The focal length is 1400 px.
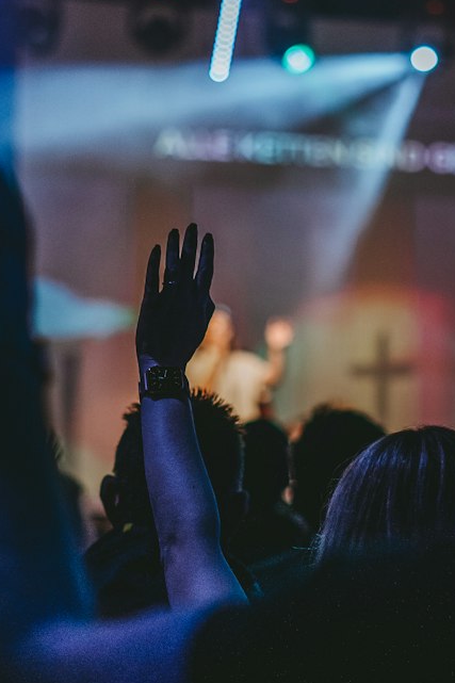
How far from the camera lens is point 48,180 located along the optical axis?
1261 centimetres

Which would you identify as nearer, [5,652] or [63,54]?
[5,652]

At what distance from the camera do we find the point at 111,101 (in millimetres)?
12588

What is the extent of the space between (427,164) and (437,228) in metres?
0.58

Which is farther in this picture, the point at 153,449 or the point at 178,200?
the point at 178,200

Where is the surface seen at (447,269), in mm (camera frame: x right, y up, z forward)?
(2021, 667, 12844)

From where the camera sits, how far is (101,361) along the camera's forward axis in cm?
1239

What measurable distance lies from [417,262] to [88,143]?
3.11 meters

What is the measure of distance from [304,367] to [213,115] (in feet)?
7.73

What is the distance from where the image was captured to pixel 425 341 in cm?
1282

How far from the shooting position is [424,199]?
42.1ft

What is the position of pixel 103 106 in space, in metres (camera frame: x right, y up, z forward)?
(-1.07, 2.05, 12.58)

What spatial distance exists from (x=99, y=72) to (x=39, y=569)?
12.1m

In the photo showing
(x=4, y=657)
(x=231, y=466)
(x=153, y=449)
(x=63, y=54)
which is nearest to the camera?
(x=4, y=657)

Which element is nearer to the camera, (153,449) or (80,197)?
(153,449)

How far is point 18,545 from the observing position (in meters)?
0.72

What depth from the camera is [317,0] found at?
11463mm

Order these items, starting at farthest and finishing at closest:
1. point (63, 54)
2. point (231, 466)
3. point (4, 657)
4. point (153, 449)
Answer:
1. point (63, 54)
2. point (231, 466)
3. point (153, 449)
4. point (4, 657)

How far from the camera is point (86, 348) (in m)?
12.4

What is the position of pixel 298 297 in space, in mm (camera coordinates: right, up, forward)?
(650, 392, 12715)

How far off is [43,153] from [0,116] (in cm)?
51

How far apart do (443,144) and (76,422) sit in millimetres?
4174

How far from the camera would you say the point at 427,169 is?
505 inches
